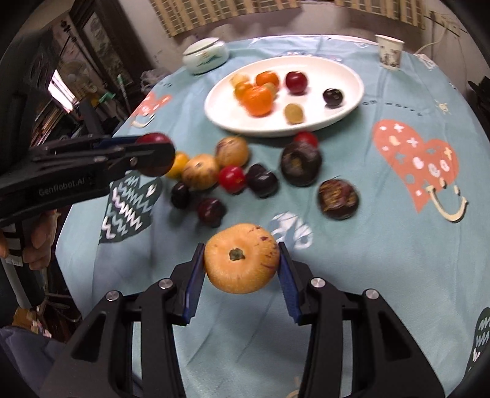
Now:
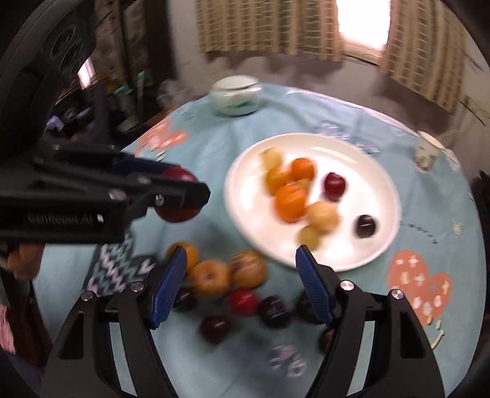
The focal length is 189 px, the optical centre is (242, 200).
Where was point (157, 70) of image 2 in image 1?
[133, 70]
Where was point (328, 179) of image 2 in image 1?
[288, 77]
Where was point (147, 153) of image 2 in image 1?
[141, 118]
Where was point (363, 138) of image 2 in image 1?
[325, 54]
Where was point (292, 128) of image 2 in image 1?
hidden
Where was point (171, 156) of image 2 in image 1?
[159, 115]
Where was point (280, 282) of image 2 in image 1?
[264, 158]
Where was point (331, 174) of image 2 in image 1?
[289, 73]
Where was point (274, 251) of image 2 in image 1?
[247, 128]
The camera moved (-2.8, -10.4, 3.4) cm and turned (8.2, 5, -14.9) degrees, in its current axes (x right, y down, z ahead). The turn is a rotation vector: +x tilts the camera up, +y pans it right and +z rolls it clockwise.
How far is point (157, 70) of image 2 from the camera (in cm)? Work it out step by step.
Same point in image 1: (133, 70)
Lens distortion: too large to triangulate
Depth by eye ≈ 112.0 cm
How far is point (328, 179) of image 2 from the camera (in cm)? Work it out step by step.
Same point in image 1: (288, 77)
Lens distortion: too large to triangulate
Depth by eye ≈ 23.7 cm
